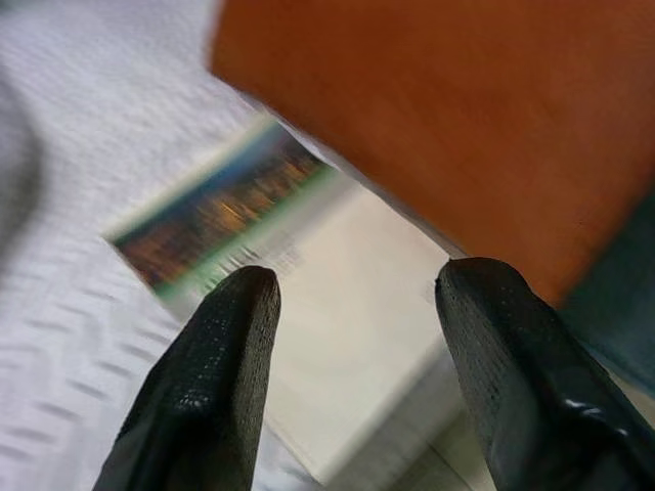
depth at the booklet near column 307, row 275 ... 0.323 metres.
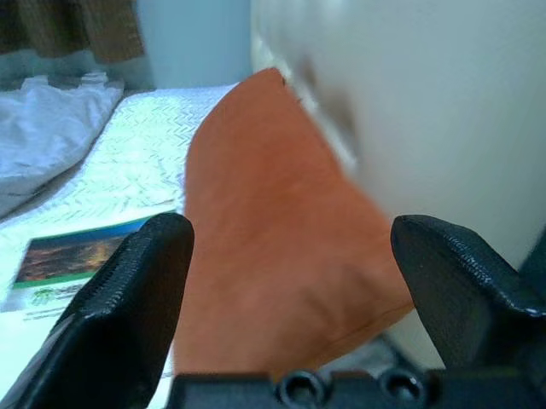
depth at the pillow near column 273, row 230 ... 0.280 metres.
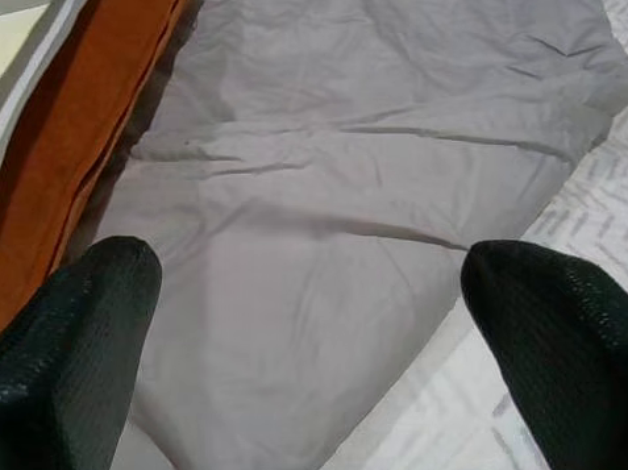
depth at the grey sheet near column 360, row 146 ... 0.386 metres.
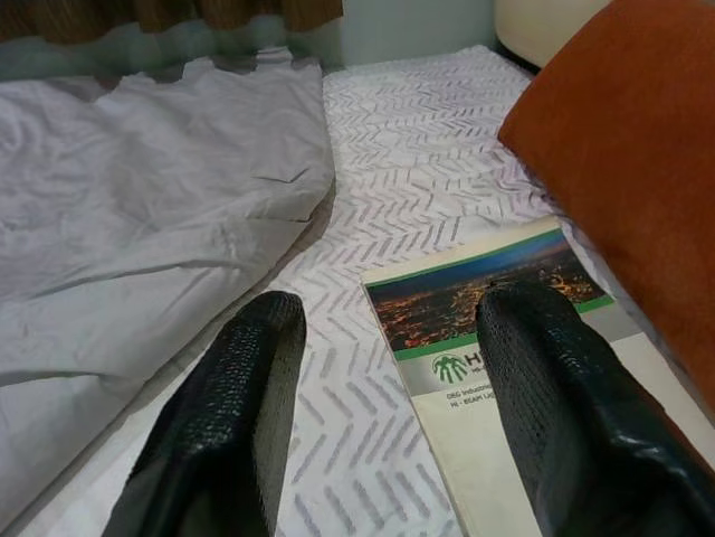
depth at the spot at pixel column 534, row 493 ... 0.077 metres.
